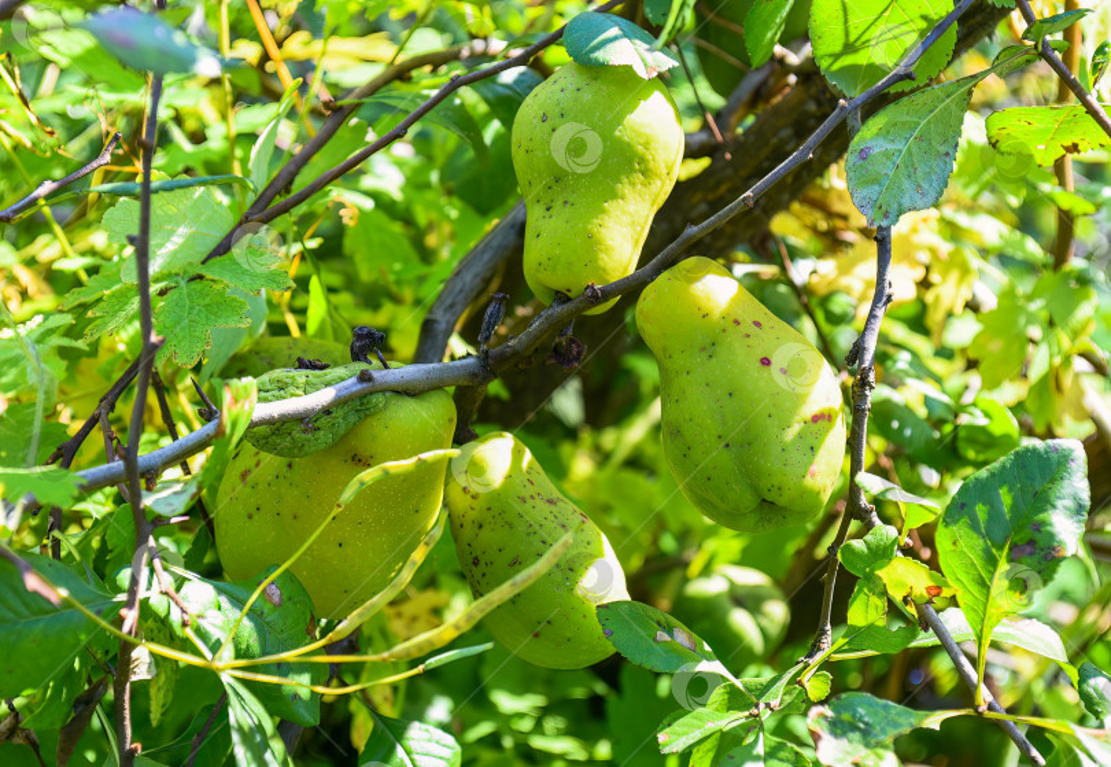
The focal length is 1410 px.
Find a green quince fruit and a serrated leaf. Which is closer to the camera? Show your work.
Green quince fruit: pixel (741, 402), depth ≈ 36.7 cm
Serrated leaf: pixel (1014, 530), depth ≈ 32.9 cm
Comparison: 32.9 < 36.7
Closer to the camera: serrated leaf
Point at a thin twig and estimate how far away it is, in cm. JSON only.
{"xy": [857, 428], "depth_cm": 35.7}
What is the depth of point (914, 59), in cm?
37.0
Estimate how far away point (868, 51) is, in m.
0.382
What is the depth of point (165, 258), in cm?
39.3
